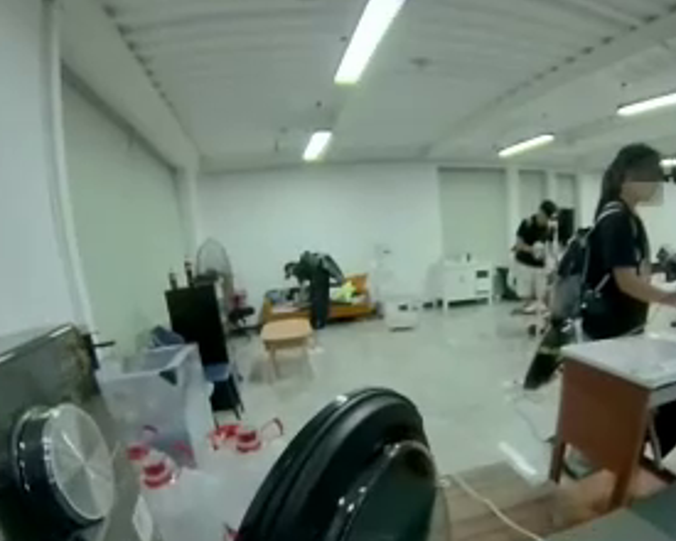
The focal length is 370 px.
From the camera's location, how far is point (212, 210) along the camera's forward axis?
5.503 m

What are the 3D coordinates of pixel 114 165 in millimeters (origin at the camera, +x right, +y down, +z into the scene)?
(-1739, -903, 2765)

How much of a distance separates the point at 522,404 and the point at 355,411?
2.500 metres

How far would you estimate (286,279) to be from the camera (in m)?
5.629

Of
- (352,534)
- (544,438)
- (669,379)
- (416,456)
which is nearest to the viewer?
(352,534)

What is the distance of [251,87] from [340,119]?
1329mm

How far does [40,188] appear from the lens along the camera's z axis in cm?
145.4

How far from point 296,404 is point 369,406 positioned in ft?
8.643

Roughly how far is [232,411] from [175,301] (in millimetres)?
948

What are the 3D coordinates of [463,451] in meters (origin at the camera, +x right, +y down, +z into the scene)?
(0.726, 0.990, 1.871)

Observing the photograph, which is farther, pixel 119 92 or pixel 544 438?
pixel 119 92

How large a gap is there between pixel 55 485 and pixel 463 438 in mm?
2278

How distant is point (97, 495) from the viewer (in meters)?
0.141

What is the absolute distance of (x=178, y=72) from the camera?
10.074 ft

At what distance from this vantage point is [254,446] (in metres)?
0.909

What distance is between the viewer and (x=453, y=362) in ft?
11.474

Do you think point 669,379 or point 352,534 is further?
point 669,379

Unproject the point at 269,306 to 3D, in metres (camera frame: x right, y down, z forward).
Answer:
(-1.025, 0.512, 5.514)

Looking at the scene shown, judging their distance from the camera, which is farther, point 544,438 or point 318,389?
point 318,389

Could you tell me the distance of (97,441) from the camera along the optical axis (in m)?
0.163

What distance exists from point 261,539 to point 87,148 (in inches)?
111.15

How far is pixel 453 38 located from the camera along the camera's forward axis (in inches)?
116.40

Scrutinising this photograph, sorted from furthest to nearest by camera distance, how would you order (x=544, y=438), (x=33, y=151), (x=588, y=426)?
1. (x=544, y=438)
2. (x=33, y=151)
3. (x=588, y=426)
